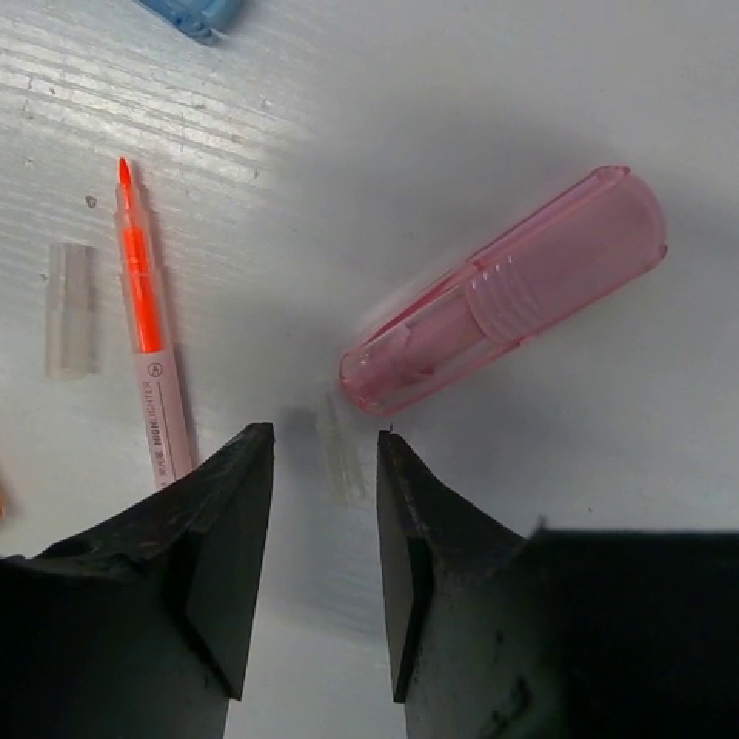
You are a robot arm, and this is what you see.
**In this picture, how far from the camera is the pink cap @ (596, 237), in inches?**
It's 5.5 in away.

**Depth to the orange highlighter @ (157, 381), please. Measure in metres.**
I'd estimate 0.154 m.

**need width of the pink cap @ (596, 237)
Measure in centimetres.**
2.4 cm, roughly.

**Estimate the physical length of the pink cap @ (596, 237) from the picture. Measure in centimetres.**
Approximately 8.5 cm.

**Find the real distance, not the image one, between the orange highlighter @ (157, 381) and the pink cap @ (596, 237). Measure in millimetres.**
It's about 112 mm.

